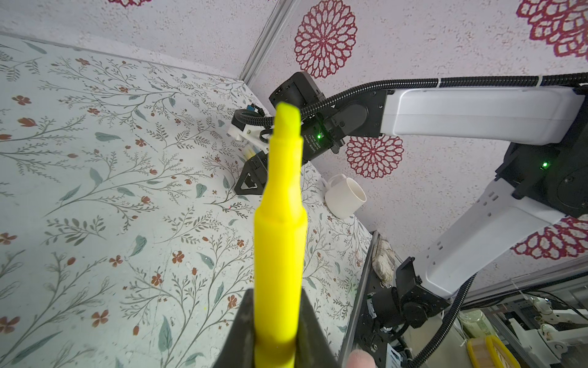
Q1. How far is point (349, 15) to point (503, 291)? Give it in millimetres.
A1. The direct distance between point (349, 15) and point (503, 291) works out to 887 mm.

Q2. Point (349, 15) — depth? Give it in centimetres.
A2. The distance from the camera to point (349, 15) is 62.8 cm.

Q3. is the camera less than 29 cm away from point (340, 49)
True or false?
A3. false

